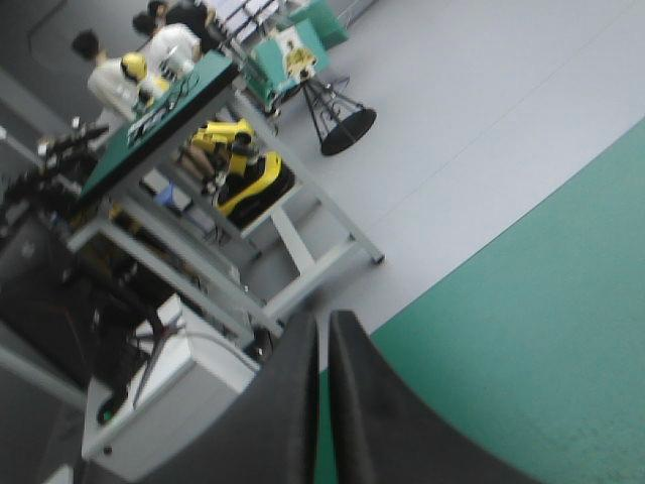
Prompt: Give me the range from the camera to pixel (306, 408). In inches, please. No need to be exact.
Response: Approx. 3 inches.

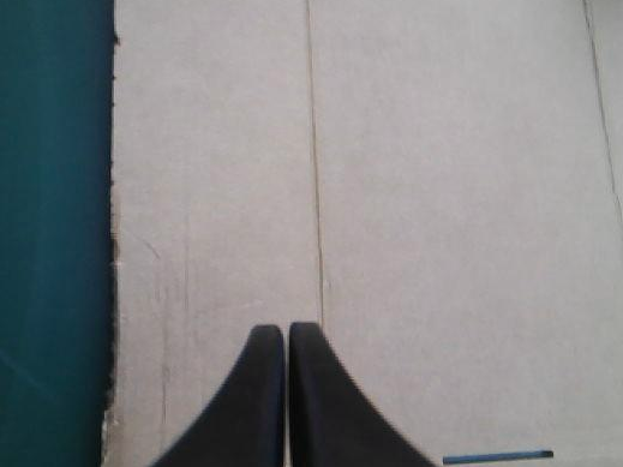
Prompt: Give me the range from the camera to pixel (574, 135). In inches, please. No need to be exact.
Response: Approx. 14 inches.

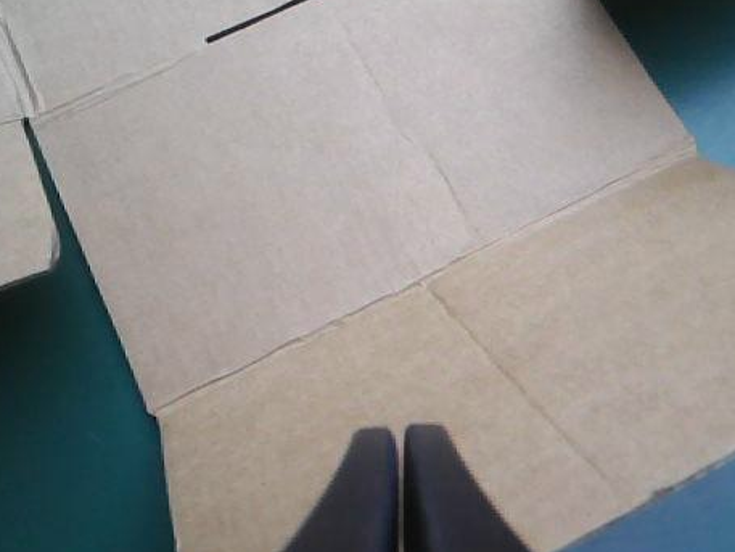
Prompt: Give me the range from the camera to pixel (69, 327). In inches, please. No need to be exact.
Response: Approx. 8 inches.

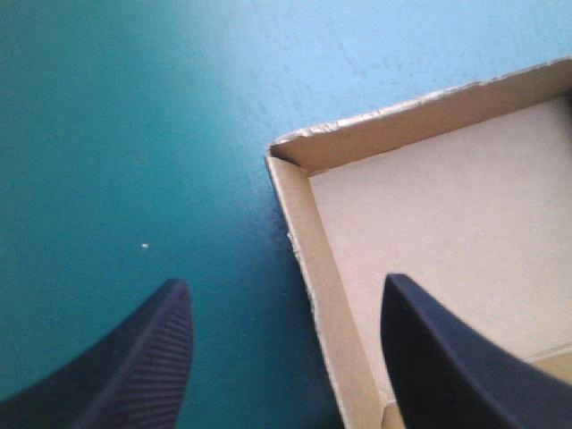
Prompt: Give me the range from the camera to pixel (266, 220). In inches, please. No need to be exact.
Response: Approx. 13 inches.

